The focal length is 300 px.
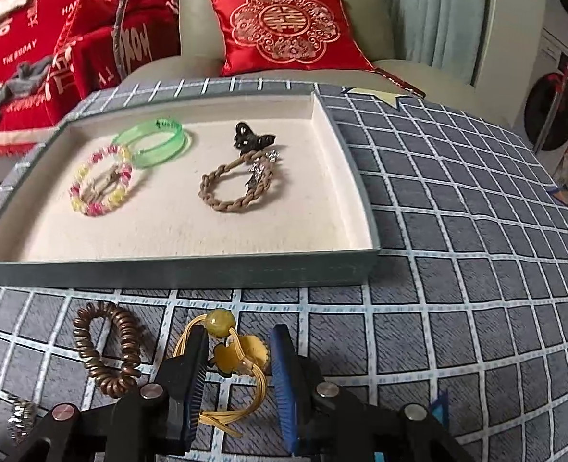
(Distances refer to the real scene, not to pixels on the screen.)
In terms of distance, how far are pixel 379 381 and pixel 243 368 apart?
0.08m

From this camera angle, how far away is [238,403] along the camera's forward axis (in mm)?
128

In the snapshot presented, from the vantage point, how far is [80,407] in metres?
0.11

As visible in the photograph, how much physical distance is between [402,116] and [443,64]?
0.73 m

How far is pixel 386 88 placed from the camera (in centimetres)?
60.9

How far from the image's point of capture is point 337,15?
0.73 metres

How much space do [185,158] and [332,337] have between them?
0.19m

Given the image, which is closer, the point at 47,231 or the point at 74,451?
the point at 74,451

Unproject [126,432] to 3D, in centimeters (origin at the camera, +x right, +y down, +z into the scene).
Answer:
(-3.7, 4.8, 5.1)

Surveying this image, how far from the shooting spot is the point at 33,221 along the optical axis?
0.20 m

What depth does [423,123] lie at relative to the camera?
0.34 m

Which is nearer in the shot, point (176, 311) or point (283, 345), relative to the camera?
point (283, 345)

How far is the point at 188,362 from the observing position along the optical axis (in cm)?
8.7

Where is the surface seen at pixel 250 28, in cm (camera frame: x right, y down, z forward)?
(-6.8, -57.4, 68.7)

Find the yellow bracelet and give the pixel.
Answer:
[233,356]

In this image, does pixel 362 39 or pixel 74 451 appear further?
pixel 362 39

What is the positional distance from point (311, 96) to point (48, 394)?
34.0cm

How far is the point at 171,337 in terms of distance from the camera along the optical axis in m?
0.15
